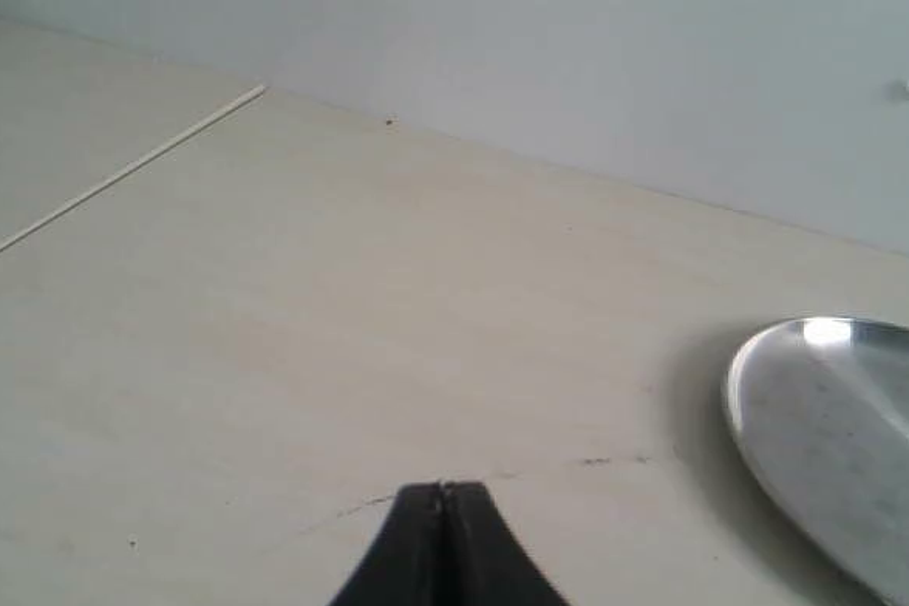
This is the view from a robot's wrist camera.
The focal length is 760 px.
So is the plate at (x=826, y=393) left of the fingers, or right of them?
right
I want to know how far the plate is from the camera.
around 45.1 centimetres
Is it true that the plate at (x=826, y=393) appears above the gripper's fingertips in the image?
yes
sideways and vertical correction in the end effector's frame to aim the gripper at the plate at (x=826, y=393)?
right 22.9 centimetres, down 11.7 centimetres
